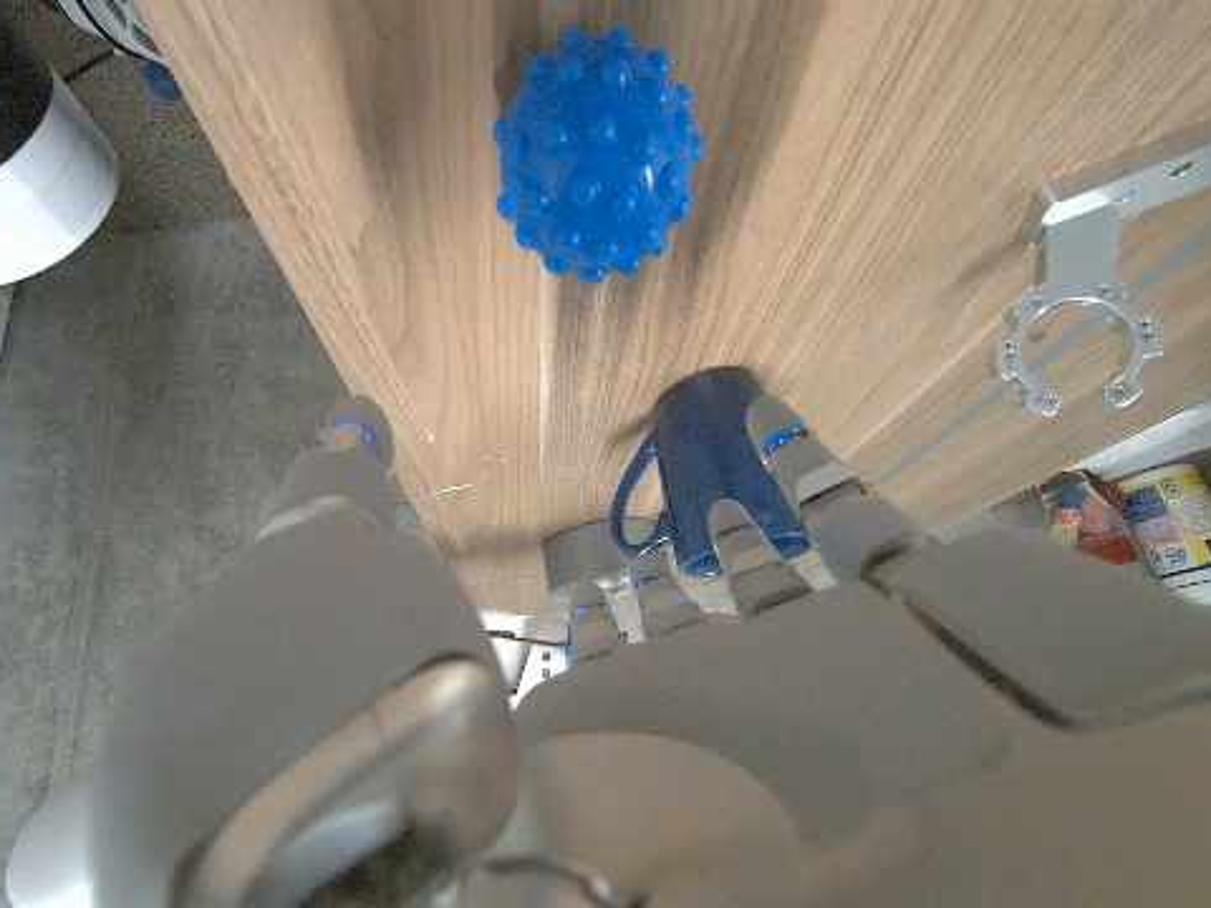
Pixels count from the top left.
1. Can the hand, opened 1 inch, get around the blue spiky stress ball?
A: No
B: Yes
A: No
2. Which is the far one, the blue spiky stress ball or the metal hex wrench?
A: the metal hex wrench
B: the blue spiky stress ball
A: the metal hex wrench
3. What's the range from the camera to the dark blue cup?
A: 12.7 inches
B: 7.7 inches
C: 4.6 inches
A: 12.7 inches
